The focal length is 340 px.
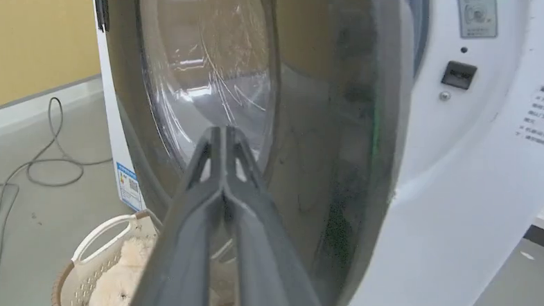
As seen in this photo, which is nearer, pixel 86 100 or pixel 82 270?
pixel 82 270

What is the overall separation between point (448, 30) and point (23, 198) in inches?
34.20

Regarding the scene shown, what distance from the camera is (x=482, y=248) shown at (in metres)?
0.36

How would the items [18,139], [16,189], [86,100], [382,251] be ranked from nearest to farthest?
[382,251] → [16,189] → [18,139] → [86,100]

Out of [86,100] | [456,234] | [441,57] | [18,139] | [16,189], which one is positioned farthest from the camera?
[86,100]

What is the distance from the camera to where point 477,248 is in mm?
368

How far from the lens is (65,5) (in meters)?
0.92

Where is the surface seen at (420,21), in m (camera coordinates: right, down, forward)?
(0.129, -0.115, 0.307)

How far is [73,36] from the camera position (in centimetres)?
98.3

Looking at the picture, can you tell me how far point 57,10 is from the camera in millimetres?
902

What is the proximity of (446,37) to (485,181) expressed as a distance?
132 millimetres

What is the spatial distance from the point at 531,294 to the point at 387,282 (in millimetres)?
471

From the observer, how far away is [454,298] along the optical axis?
40.9cm

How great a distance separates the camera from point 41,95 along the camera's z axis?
0.98m

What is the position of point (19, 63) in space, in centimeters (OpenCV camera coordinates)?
(-75.0, -26.3, 87.8)

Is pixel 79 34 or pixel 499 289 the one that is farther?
pixel 79 34

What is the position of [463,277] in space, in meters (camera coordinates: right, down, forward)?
(0.194, 0.127, 0.391)

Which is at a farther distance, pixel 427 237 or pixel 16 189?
pixel 16 189

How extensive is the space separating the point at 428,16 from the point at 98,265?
0.52 m

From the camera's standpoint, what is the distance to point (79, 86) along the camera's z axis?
3.562 feet

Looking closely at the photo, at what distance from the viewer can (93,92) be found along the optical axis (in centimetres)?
114.3

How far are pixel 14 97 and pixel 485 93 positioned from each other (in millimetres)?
1138

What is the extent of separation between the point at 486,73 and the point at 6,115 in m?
1.16
